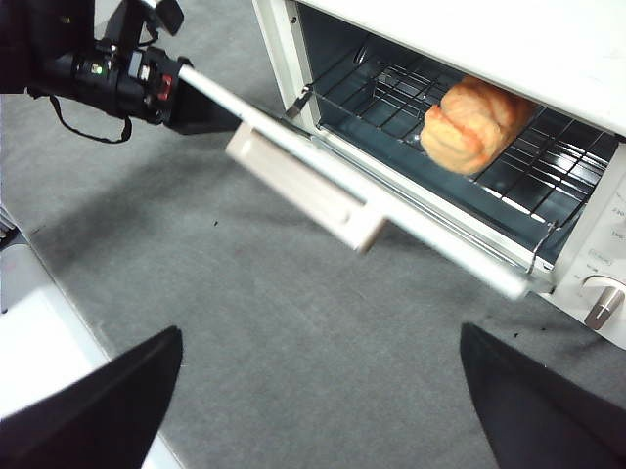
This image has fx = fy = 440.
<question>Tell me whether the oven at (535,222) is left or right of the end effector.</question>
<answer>right</answer>
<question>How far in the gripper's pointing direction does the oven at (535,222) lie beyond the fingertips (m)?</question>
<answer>0.267</answer>
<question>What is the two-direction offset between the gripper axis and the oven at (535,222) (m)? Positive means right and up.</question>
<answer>(+0.191, -0.062)</answer>
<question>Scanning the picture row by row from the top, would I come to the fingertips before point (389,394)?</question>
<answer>yes</answer>
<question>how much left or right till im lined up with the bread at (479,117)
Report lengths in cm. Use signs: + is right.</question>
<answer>+11.0</answer>
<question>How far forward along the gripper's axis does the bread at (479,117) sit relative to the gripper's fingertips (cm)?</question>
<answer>21.0</answer>
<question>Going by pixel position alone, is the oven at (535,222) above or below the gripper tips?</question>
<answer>above</answer>
